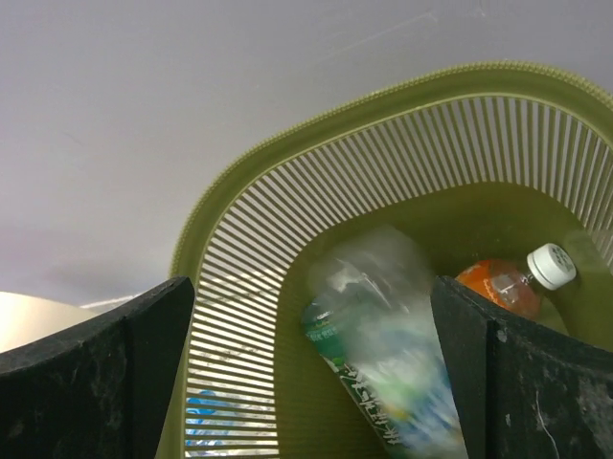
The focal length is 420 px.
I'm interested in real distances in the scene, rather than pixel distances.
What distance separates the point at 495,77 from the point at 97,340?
20.9cm

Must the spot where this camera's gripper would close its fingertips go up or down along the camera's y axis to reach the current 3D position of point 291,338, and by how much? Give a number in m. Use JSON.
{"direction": "down", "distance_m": 0.065}

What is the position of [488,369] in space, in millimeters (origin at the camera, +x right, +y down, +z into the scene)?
(43, 33, 95)

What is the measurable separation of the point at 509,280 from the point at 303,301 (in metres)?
0.159

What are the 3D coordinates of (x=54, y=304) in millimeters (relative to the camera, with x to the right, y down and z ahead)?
(-298, 89, 503)

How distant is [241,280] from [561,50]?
26.5 cm

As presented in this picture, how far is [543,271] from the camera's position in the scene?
0.280 meters

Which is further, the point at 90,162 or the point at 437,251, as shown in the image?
the point at 90,162

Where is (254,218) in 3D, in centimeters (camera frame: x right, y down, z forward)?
(-3.6, -0.8, 29.2)

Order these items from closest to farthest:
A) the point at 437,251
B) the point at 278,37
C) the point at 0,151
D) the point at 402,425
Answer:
the point at 278,37 < the point at 402,425 < the point at 437,251 < the point at 0,151

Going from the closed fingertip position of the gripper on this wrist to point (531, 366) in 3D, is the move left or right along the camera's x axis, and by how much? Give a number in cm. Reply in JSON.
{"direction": "right", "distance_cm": 4.1}

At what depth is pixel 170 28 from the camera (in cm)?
25.3

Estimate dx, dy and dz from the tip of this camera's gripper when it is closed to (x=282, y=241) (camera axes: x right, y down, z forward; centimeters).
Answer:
(-1.9, -1.0, 16.7)

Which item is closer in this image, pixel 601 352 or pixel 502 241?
pixel 601 352

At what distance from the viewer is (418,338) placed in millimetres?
299

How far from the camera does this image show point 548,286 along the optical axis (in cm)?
28.1

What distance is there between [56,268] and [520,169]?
0.613 metres

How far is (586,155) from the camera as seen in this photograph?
0.639 ft

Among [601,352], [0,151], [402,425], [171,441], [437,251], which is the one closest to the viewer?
[601,352]

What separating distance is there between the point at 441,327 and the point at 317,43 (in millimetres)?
198

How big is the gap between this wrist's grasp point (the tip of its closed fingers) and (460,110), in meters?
0.146

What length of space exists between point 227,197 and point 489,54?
7.74 inches

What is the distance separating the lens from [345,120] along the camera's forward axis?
0.248 m

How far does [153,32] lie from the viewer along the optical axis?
257 millimetres

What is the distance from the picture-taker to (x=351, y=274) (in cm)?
32.4

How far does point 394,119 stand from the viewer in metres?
0.244

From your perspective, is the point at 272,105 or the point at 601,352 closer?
the point at 601,352
